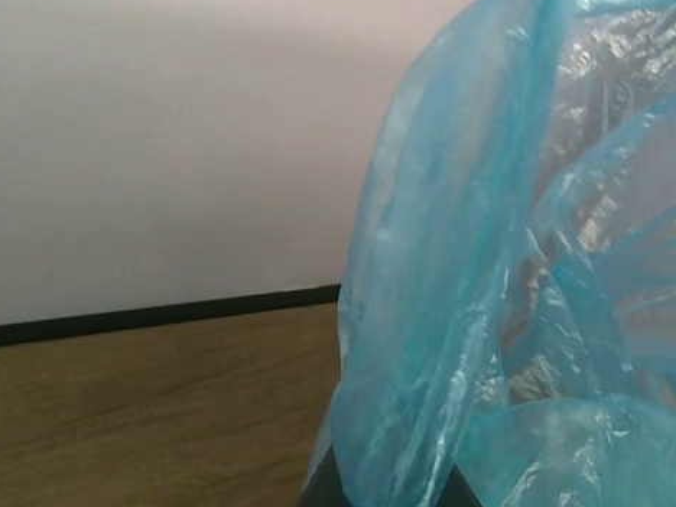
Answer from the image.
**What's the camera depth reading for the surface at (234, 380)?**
563 mm

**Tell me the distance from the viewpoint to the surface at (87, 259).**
526 mm

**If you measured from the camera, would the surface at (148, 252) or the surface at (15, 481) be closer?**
the surface at (15, 481)

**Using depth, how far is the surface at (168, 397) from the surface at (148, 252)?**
137 mm

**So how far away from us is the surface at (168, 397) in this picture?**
525 mm

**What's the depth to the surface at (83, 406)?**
494 mm

